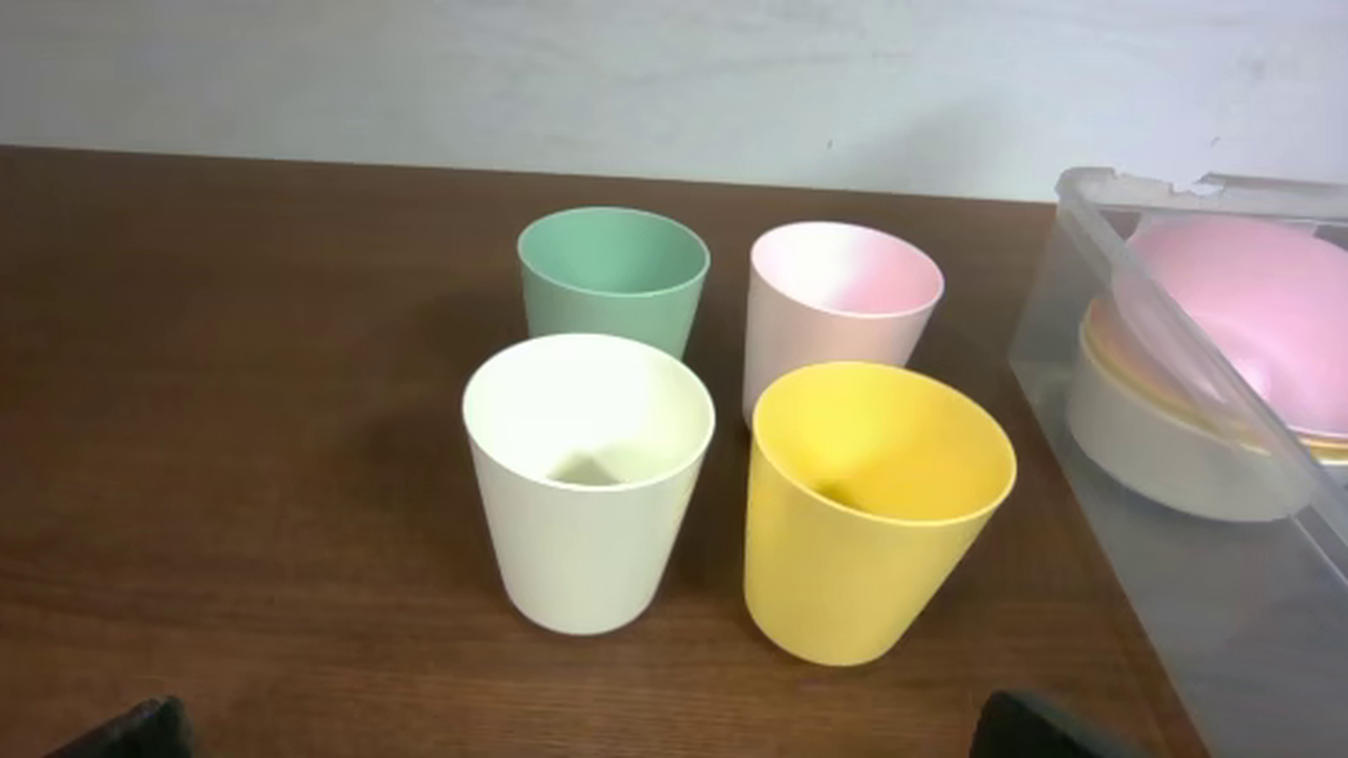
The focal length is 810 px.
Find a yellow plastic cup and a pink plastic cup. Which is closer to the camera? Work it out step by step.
Yellow plastic cup: at (883, 457), depth: about 28.7 cm
Pink plastic cup: at (845, 285), depth: about 36.0 cm
Compare the depths: 28.7 < 36.0
Closer to the camera: yellow plastic cup
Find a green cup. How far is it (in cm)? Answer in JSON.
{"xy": [611, 260], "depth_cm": 36.6}
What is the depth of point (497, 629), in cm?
28.9
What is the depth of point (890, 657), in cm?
28.6
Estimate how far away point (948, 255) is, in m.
0.524
